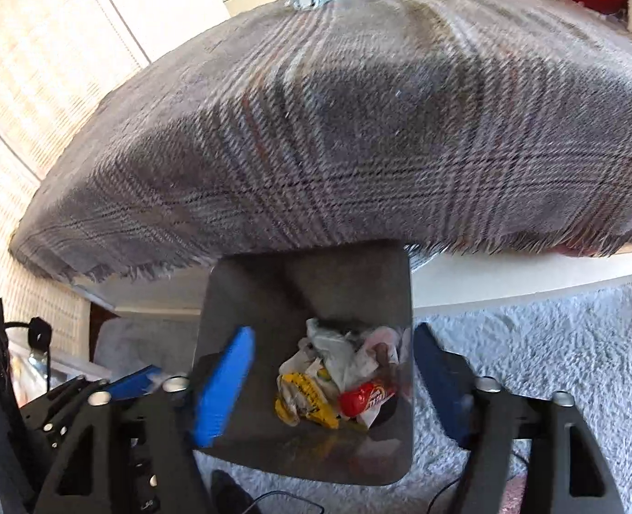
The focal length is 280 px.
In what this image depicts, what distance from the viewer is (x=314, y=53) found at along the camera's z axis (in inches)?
4.59

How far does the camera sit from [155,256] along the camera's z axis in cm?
26.0

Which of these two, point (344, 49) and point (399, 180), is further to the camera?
point (399, 180)

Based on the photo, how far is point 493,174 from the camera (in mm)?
134

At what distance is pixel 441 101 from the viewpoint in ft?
0.333

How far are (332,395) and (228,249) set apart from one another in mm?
232

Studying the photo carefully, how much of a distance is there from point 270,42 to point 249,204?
12.2cm

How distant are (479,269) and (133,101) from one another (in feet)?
1.642

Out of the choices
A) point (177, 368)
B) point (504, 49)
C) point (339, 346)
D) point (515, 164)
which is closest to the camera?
point (504, 49)

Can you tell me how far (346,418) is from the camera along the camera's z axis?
33.0cm

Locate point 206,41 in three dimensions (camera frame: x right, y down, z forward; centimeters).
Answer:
(-16.3, -31.1, 29.9)

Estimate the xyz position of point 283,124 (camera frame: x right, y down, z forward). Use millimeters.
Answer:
(-16, -62, 122)

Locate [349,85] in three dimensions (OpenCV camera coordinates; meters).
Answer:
(0.013, -0.072, 0.103)

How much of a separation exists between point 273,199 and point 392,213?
0.078 metres

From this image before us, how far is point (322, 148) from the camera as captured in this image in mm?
134

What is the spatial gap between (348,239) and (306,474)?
183mm

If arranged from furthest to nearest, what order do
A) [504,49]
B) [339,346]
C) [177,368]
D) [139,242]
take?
[177,368] → [339,346] → [139,242] → [504,49]

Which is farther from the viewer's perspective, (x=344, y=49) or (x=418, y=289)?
(x=418, y=289)

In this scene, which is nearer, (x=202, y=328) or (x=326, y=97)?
(x=326, y=97)

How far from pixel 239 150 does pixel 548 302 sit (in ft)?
1.596

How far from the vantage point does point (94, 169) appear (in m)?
0.159

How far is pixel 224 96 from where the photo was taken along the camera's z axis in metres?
0.120

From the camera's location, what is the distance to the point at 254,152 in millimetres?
137
